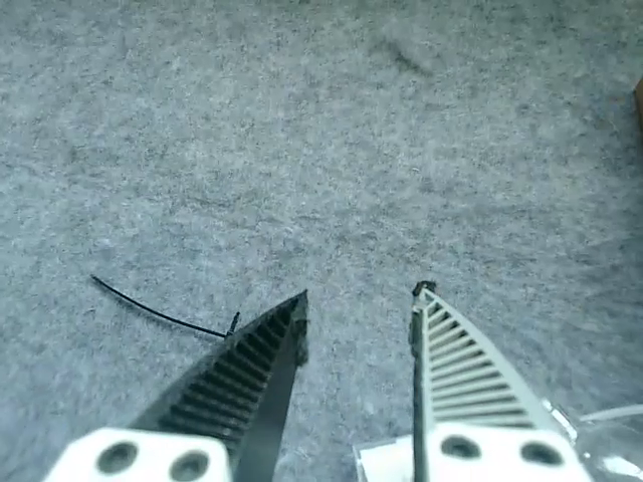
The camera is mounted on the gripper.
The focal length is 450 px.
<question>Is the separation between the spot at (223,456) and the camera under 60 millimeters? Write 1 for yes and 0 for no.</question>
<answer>0</answer>
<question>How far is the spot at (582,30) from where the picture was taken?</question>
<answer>~239 millimeters</answer>
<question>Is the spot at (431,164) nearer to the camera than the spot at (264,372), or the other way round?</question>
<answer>the spot at (264,372)</answer>
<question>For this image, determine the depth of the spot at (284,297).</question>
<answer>~200 millimeters</answer>
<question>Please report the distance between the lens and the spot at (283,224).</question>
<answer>~214 millimeters</answer>
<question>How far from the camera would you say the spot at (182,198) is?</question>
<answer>~224 millimeters</answer>
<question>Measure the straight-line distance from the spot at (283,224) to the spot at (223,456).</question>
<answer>~145 millimeters</answer>
